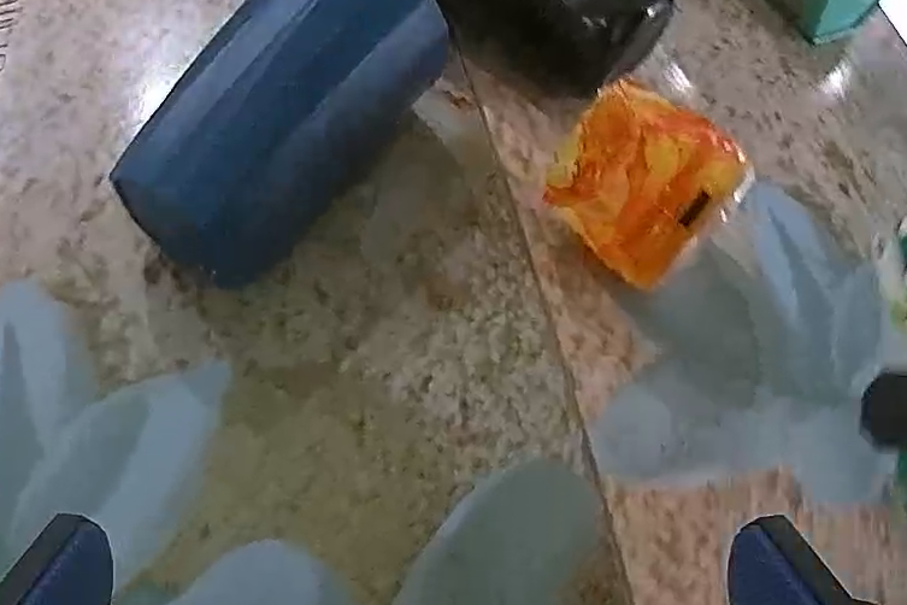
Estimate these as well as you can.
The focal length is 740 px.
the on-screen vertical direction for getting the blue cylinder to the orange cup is down
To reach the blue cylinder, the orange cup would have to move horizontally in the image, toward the left.
